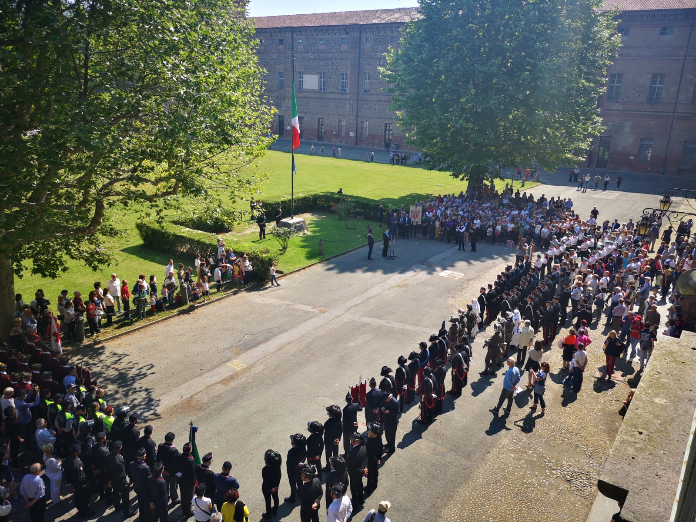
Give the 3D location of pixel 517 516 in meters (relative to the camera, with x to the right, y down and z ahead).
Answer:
(2.93, 4.42, 8.77)

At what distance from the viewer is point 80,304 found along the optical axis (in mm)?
15828

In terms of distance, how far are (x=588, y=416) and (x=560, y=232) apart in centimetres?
1534

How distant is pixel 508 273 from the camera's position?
1903 centimetres

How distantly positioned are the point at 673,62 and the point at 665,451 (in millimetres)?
53346

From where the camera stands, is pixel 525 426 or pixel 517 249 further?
pixel 517 249

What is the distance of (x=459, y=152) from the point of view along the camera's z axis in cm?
3269

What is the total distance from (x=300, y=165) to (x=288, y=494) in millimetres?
42749

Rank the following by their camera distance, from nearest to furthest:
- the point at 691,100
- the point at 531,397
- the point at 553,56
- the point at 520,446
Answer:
1. the point at 520,446
2. the point at 531,397
3. the point at 553,56
4. the point at 691,100

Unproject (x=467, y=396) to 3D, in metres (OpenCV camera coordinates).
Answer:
(3.01, 3.43, 12.78)

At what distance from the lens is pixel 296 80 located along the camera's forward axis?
7212 cm

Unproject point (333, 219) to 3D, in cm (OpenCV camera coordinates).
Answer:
(-89, -262, 3203)

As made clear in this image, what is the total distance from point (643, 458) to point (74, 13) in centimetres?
1360

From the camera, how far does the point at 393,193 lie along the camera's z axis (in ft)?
129

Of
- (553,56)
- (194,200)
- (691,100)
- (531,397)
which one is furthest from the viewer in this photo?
(691,100)

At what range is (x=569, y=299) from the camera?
1945 centimetres

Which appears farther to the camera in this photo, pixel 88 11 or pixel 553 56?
pixel 553 56

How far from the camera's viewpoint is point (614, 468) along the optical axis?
3.61 meters

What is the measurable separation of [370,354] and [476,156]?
21.2 m

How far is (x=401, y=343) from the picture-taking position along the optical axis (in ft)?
51.3

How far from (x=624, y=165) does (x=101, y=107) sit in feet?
167

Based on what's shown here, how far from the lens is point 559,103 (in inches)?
1237

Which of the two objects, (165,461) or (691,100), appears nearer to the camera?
(165,461)
